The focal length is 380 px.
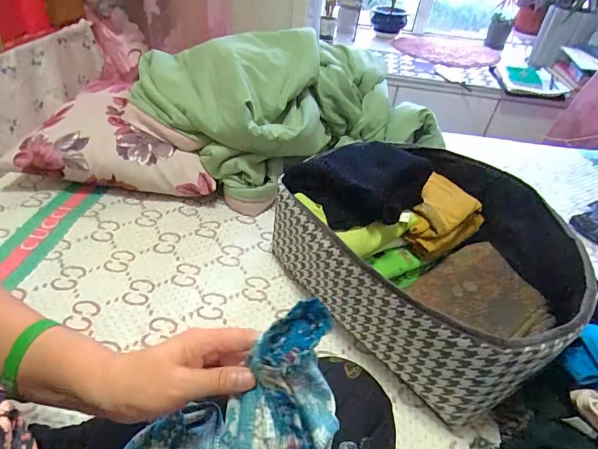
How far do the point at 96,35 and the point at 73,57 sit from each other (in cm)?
14.0

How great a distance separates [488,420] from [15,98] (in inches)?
57.85

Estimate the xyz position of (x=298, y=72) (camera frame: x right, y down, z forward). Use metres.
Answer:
(-0.003, -0.308, 0.765)

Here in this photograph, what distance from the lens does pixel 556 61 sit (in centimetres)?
177.4

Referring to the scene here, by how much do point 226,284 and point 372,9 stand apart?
1.987 m

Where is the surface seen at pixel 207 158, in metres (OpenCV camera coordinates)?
(-0.184, -0.133, 0.746)

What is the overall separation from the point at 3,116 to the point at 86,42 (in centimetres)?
45.6

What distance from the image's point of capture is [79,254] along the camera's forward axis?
0.647 meters

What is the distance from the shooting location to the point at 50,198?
0.739 meters

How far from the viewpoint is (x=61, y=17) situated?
1301 mm

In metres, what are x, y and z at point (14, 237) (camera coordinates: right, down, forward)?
(-0.523, 0.025, 0.661)

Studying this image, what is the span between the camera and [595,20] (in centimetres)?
171.7

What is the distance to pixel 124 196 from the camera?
0.773 m

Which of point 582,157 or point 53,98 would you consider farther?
point 53,98

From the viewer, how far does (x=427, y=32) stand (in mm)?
2343

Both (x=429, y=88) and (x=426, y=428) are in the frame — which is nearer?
(x=426, y=428)

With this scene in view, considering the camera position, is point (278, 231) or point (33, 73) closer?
point (278, 231)

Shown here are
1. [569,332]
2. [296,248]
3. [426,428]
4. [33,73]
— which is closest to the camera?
[569,332]

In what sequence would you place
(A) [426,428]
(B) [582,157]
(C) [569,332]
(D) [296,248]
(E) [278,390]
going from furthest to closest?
(B) [582,157] → (D) [296,248] → (A) [426,428] → (C) [569,332] → (E) [278,390]

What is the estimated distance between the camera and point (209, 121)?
0.709 metres

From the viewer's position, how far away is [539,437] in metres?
0.464

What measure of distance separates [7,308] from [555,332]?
0.528m

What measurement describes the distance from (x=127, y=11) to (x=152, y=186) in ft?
3.920
